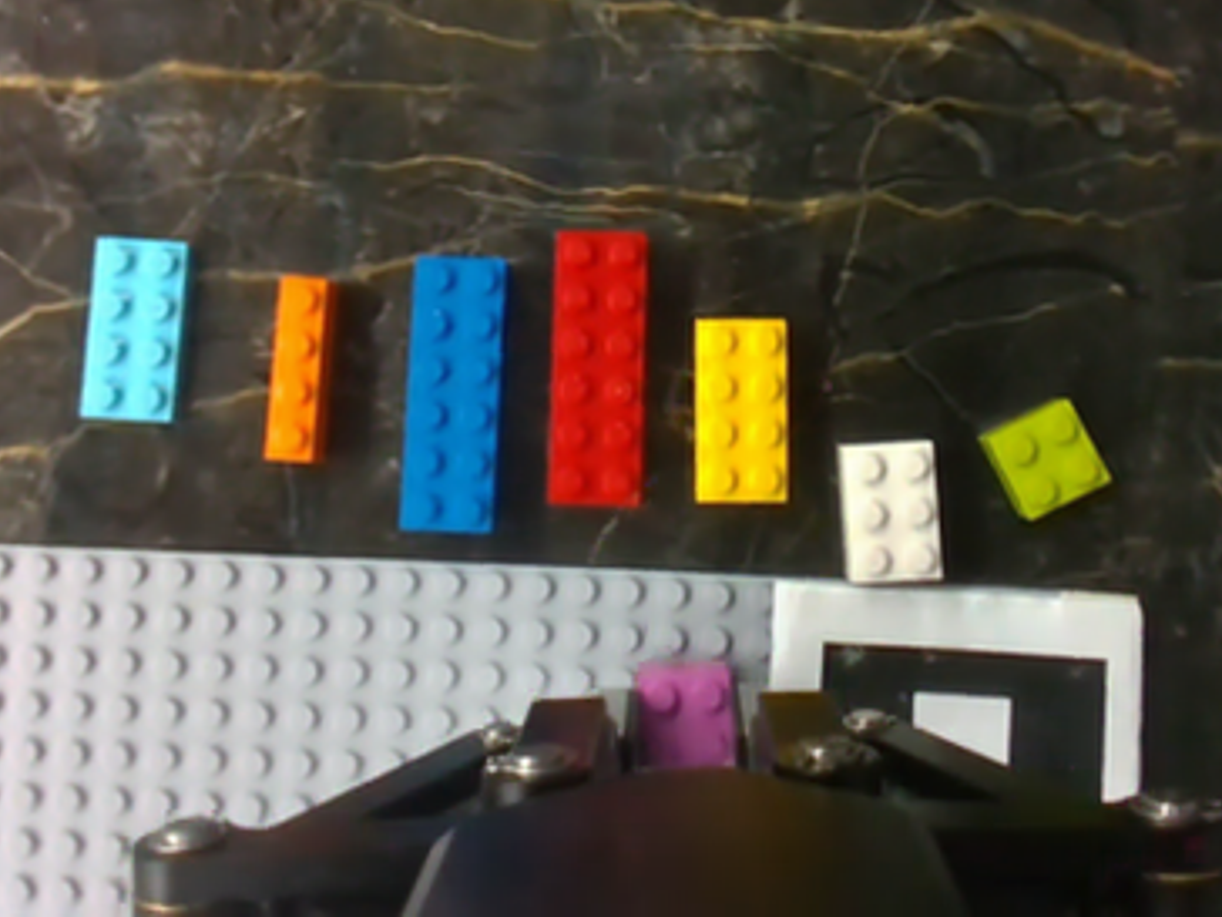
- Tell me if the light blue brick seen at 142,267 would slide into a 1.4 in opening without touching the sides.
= Yes.
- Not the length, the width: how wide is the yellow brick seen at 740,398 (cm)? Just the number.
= 1.6
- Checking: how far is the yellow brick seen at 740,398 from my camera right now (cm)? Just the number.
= 26.6
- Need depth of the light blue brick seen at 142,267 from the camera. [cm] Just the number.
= 27.1
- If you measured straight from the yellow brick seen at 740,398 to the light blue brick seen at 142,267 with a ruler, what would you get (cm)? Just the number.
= 10.9
